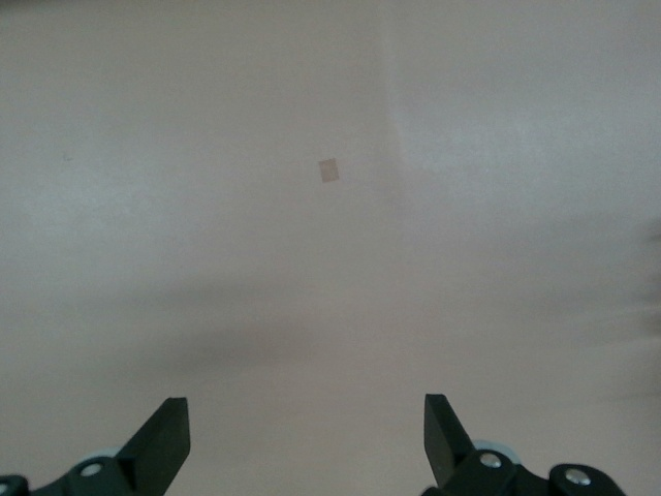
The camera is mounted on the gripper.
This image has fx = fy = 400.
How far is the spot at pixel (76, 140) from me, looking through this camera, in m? 0.552 m.
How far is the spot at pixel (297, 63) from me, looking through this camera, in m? 0.536 m.
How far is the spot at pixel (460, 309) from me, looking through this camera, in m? 0.567 m.
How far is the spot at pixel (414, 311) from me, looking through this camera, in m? 0.569 m.
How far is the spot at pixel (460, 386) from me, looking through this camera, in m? 0.579 m.
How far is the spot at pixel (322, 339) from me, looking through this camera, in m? 0.575 m.
